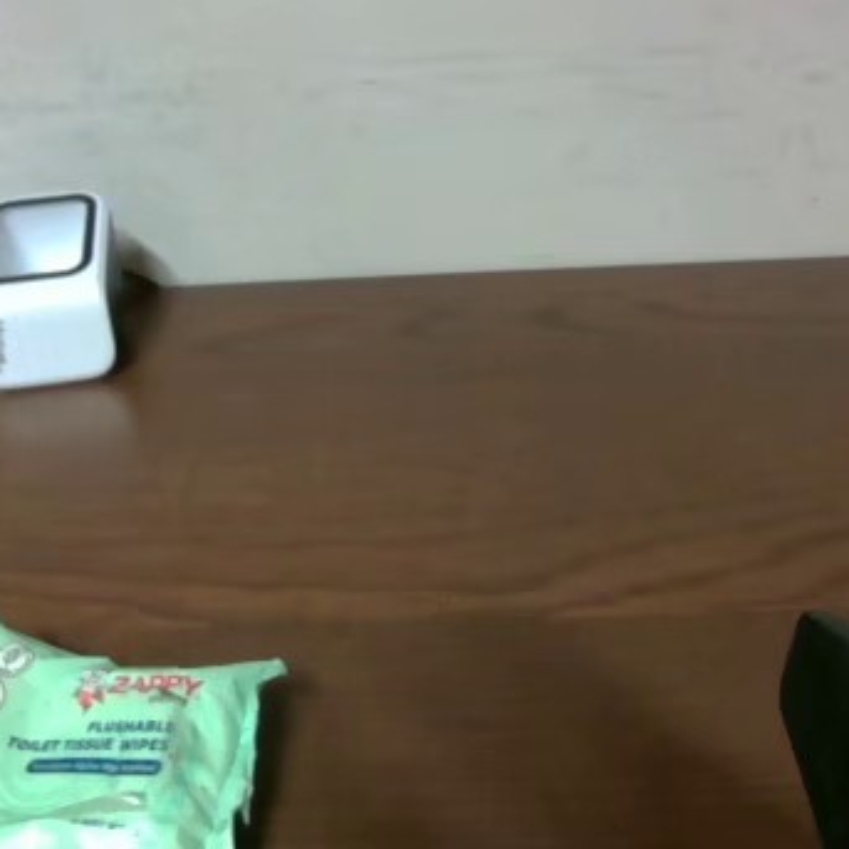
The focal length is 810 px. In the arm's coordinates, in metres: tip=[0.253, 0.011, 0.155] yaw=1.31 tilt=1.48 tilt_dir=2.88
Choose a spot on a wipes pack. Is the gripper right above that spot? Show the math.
Wipes pack: pixel (102, 738)
Going straight down, the gripper lands: below the picture
Offset right in the picture ≈ -0.094 m
Offset up in the picture ≈ 0.097 m
Picture right, in the arm's axes = (cos(yaw), sin(yaw)) = (cos(1.31), sin(1.31)) = (0.258, 0.966)
Picture up, in the arm's axes = (-sin(yaw), cos(yaw)) = (-0.966, 0.258)
Move = offset right × picture right + offset up × picture up = -0.094 × (0.258, 0.966) + 0.097 × (-0.966, 0.258) = (-0.118, -0.066) m
New position = tip + move = (0.253, 0.011) + (-0.118, -0.066) = (0.135, -0.055) m
Length of the move = √((-0.118)² + (-0.066)²) = 0.135 m
Lined up (within 0.02 m)? 0.135 ≥ 0.02, so no
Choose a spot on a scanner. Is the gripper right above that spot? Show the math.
Scanner: pixel (40, 290)
Going straight down, the gripper lands: below the picture
Offset right in the picture ≈ -0.201 m
Offset up in the picture ≈ 0.372 m
Picture right, in the arm's axes = (cos(yaw), sin(yaw)) = (cos(1.31), sin(1.31)) = (0.258, 0.966)
Picture up, in the arm's axes = (-sin(yaw), cos(yaw)) = (-0.966, 0.258)
Move = offset right × picture right + offset up × picture up = -0.201 × (0.258, 0.966) + 0.372 × (-0.966, 0.258) = (-0.411, -0.098) m
New position = tip + move = (0.253, 0.011) + (-0.411, -0.098) = (-0.158, -0.087) m
Length of the move = √((-0.411)² + (-0.098)²) = 0.423 m
Lined up (within 0.02 m)? 0.423 ≥ 0.02, so no
